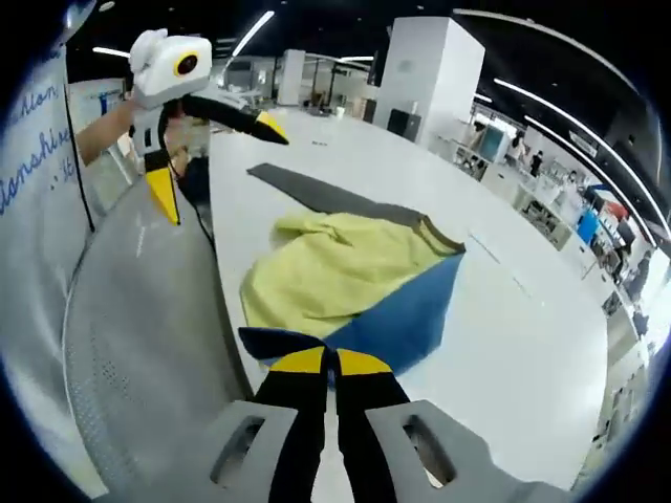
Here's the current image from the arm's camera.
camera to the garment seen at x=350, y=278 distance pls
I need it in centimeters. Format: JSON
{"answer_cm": 33.3}

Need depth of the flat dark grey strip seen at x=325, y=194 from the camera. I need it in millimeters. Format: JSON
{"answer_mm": 516}

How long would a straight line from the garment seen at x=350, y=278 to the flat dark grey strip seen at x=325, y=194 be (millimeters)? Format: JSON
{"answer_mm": 259}

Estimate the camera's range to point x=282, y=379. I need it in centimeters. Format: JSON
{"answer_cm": 7.4}

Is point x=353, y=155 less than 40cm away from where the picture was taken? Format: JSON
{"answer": false}

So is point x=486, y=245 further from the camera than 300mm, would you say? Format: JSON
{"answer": true}

